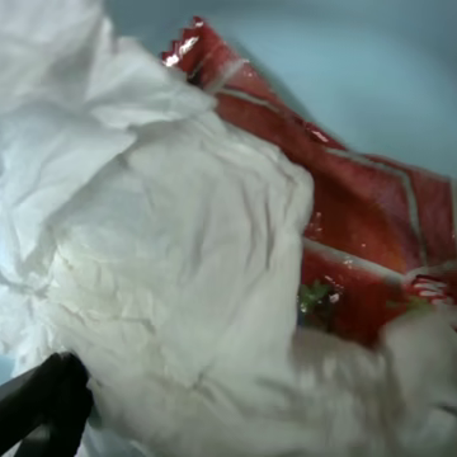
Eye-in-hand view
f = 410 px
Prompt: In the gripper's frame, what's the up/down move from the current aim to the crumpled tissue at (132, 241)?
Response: 32mm up.

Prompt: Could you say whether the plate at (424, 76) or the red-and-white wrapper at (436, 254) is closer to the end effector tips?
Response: The red-and-white wrapper.

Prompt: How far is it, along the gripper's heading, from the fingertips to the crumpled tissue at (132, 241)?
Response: ~6mm.

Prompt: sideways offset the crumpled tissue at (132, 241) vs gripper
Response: 31mm left.

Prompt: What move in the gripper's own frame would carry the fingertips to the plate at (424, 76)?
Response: 33mm right, 62mm up, 29mm forward.

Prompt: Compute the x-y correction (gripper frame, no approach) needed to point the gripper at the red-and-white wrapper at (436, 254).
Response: 35mm right, 27mm up.

